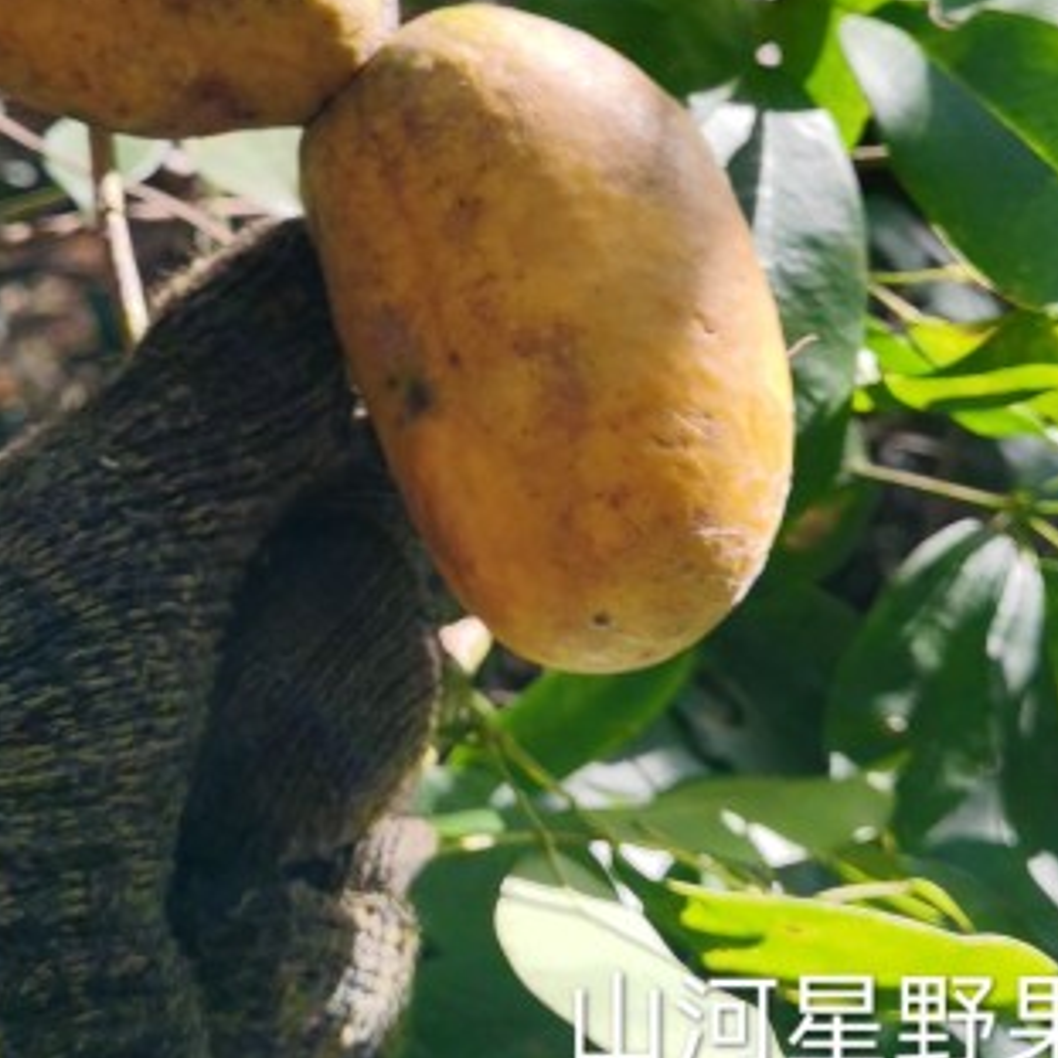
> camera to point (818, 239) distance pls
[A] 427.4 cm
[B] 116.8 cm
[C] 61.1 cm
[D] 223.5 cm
[C] 61.1 cm
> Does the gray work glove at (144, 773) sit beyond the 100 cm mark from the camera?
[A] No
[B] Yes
[A] No
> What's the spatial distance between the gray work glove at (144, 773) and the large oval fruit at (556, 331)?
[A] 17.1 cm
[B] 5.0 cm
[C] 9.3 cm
[C] 9.3 cm
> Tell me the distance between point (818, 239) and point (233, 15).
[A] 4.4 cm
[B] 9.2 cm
[B] 9.2 cm
